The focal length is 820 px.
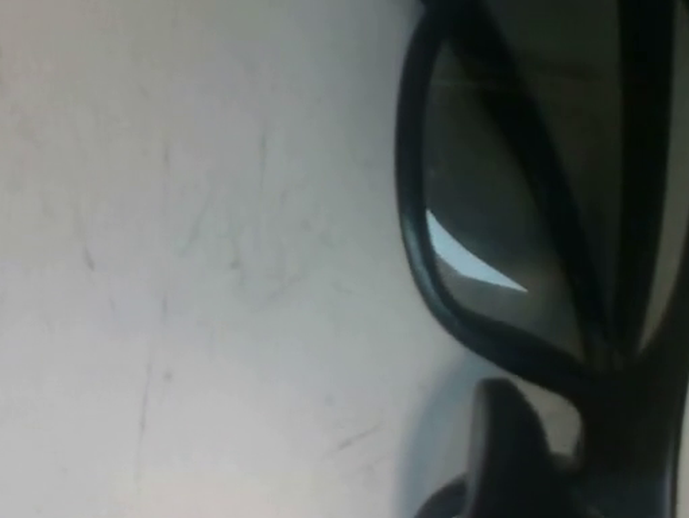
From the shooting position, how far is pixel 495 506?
0.256ft

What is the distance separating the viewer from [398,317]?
0.15 meters

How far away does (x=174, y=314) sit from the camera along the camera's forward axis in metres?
0.15

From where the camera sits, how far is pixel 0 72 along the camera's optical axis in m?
0.14

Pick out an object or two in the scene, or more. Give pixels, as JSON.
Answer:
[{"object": "glasses", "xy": [561, 158]}]

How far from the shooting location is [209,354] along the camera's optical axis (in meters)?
0.15

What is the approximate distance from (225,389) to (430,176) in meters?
0.06

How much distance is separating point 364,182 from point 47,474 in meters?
0.08

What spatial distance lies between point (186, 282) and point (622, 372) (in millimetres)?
79

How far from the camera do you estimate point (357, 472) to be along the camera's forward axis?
161 mm

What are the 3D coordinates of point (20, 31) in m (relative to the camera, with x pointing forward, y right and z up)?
(0.138, -0.053, 0.037)

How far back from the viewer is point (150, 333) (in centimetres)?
15.1

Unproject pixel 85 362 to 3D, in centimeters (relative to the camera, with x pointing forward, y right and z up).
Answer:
(15.2, -4.8, -1.9)

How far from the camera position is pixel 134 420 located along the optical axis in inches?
6.12

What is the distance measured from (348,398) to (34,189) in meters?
0.07
